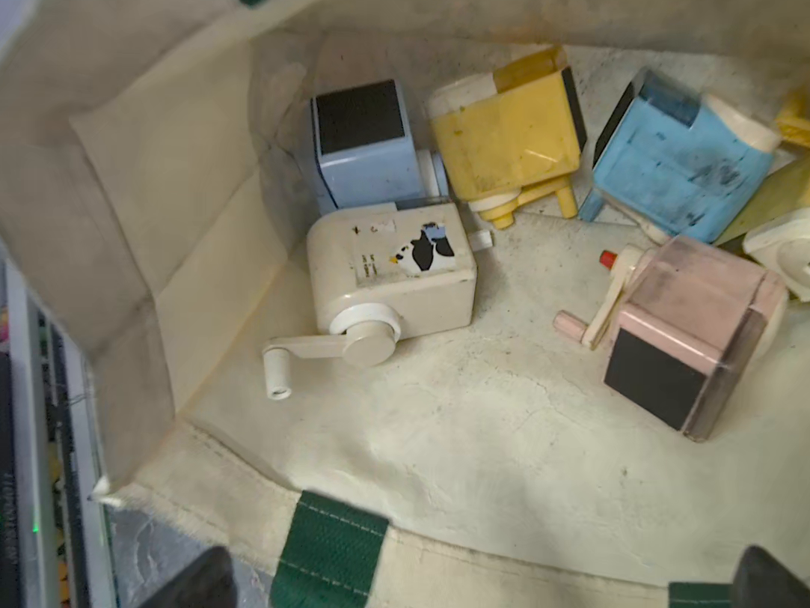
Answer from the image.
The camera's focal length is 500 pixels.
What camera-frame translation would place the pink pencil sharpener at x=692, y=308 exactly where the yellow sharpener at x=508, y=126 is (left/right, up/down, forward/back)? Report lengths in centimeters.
Left by 8.0 cm, up by 8.9 cm, forward by 4.4 cm

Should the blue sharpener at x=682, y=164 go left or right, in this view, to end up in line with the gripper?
Left

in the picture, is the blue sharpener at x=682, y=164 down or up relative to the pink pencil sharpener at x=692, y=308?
Up

